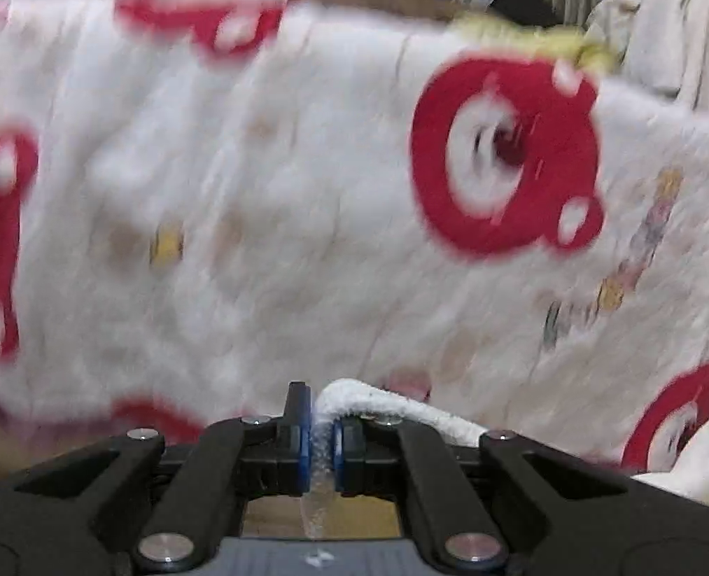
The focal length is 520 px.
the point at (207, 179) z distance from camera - 478 millimeters
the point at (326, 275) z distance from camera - 512 millimeters
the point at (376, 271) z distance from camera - 518 millimeters
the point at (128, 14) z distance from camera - 460 millimeters
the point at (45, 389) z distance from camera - 480 millimeters
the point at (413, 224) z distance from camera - 515 millimeters
